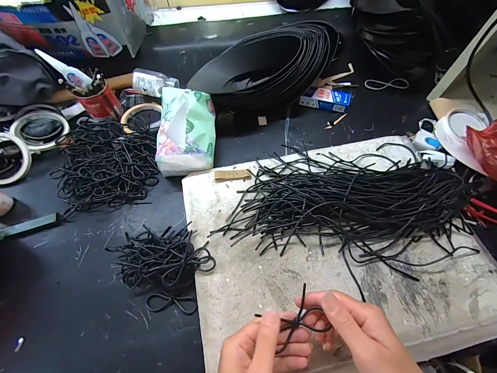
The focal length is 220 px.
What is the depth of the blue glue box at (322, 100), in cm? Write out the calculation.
Edges: (300, 96), (349, 104)
Physical size ~ 11.1 cm
Apparent size = sqrt((349 - 300)**2 + (104 - 96)**2) = 50 px
Distance from the camera = focal length * physical size / apparent size = 220 * 11.1 / 50 = 48.8 cm
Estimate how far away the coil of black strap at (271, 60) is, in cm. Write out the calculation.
Edges: (186, 86), (339, 40)
Physical size ~ 34.2 cm
Apparent size = sqrt((339 - 186)**2 + (86 - 40)**2) = 160 px
Distance from the camera = focal length * physical size / apparent size = 220 * 34.2 / 160 = 47.0 cm
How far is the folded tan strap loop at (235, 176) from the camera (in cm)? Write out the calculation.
Edges: (214, 176), (251, 175)
Physical size ~ 6.3 cm
Apparent size = sqrt((251 - 214)**2 + (176 - 175)**2) = 37 px
Distance from the camera = focal length * physical size / apparent size = 220 * 6.3 / 37 = 37.5 cm
